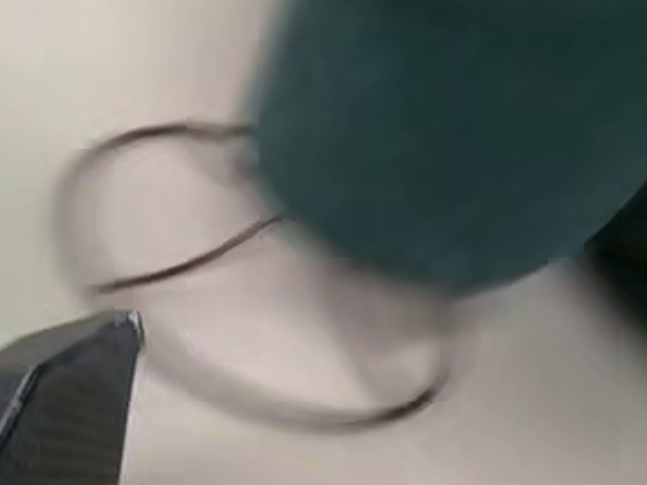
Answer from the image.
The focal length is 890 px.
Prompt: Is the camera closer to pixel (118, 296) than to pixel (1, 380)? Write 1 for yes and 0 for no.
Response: 0

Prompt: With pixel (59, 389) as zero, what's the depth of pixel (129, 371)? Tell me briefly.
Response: Pixel (129, 371) sits 2.0 cm further back.

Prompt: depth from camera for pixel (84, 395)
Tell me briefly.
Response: Pixel (84, 395) sits about 8.2 cm away.

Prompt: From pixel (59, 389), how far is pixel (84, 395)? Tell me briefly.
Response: I'd say 0.6 cm.

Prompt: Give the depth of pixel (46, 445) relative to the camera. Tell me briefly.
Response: I'd estimate 7.2 cm.

